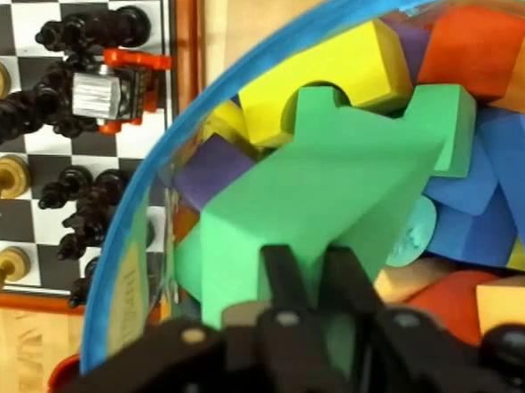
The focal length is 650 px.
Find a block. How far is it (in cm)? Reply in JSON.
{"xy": [479, 33], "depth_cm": 29.1}
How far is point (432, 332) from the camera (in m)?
0.124
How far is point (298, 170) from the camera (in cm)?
20.0
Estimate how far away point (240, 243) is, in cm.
17.3
